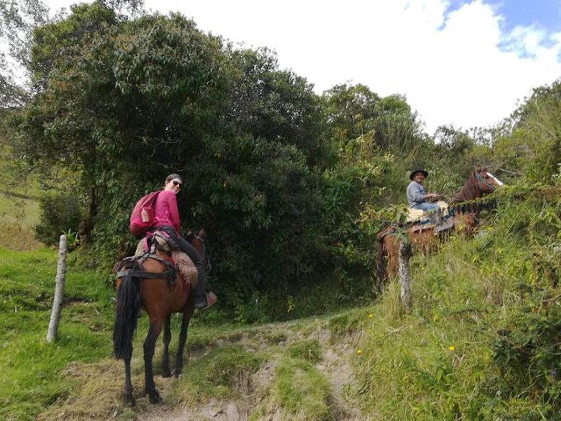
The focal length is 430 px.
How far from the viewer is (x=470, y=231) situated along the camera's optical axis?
6947 mm

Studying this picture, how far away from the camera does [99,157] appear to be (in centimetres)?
1013

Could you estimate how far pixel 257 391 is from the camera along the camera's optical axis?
5.73m

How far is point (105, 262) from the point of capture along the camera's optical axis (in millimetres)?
10823

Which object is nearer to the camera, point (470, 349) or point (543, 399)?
point (543, 399)

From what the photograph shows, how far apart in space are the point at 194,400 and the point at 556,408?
395cm

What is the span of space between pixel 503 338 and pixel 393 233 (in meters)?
3.91

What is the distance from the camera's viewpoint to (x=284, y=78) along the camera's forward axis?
11.5m

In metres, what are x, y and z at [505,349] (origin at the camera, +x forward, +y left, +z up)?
(3.62, -1.95, -1.20)

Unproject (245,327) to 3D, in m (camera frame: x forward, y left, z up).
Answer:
(8.15, 0.67, -2.24)

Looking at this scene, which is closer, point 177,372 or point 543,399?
point 543,399

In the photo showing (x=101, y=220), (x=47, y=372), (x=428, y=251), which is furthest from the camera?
(x=101, y=220)

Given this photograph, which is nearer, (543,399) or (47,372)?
(543,399)

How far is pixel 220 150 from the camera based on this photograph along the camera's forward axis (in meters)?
8.94

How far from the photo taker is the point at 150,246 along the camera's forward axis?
5823mm

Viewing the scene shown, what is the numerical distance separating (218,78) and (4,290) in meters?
5.99

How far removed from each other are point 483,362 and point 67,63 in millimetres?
9169

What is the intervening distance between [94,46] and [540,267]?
853cm

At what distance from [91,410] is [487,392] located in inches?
172

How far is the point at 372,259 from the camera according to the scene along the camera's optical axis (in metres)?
10.7

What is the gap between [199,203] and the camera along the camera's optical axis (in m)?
9.36

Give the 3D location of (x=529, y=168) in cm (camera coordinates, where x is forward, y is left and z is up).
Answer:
(639, -382, 65)

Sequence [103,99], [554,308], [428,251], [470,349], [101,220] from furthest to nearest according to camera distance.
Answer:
[101,220] > [103,99] > [428,251] > [470,349] > [554,308]
